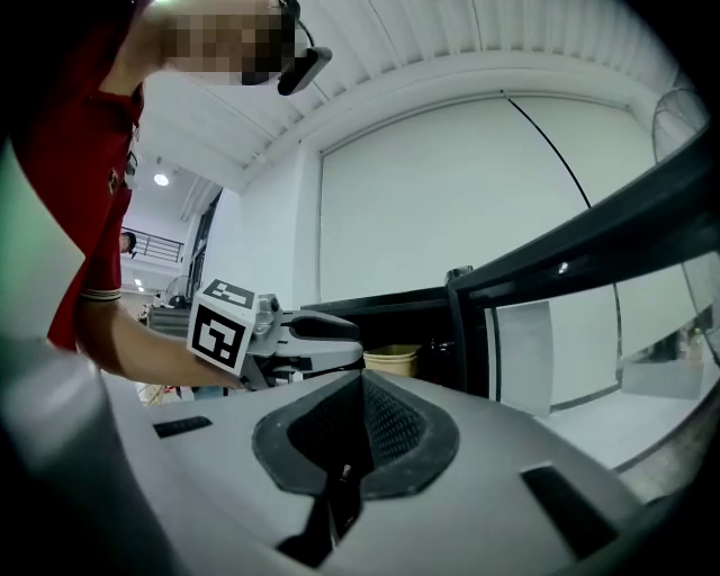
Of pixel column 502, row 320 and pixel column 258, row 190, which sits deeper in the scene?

I think pixel column 258, row 190.

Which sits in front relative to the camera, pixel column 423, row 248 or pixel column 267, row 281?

The closer one is pixel column 423, row 248.

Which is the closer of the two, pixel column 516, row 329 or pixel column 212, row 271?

Pixel column 516, row 329 is closer.

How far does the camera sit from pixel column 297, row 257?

Somewhere near 107.9 centimetres.

